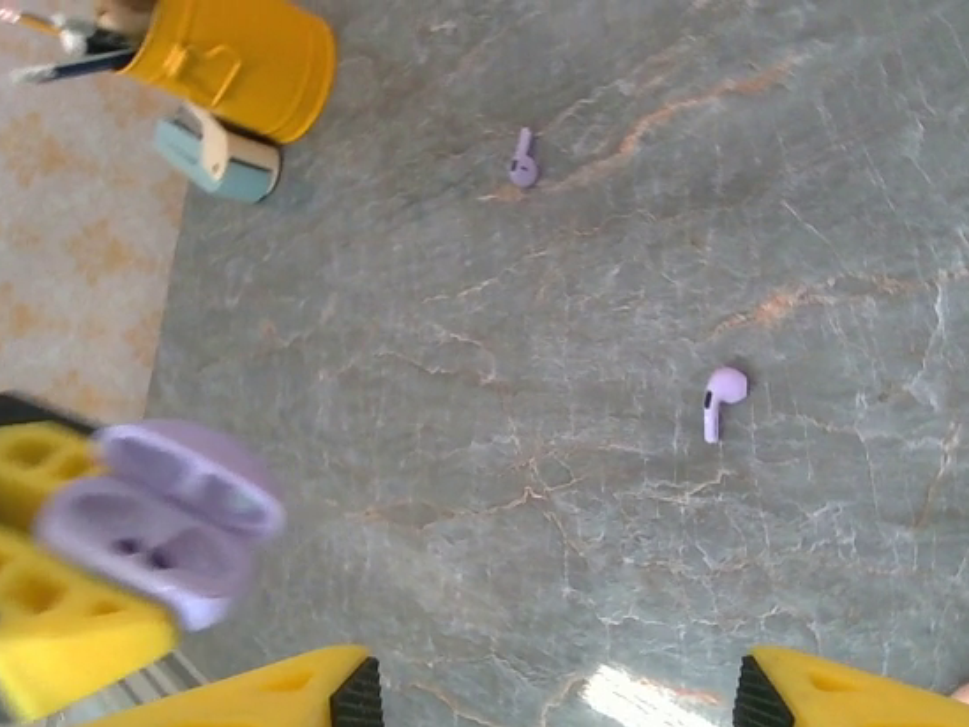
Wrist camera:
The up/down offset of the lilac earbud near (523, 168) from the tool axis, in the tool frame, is 1.3 in up.
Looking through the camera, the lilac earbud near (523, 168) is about 14.2 in away.
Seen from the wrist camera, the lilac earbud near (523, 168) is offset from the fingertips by 0.7 in left.
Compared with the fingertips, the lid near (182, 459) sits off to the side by 3.7 in left.
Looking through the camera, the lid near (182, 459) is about 6.7 in away.
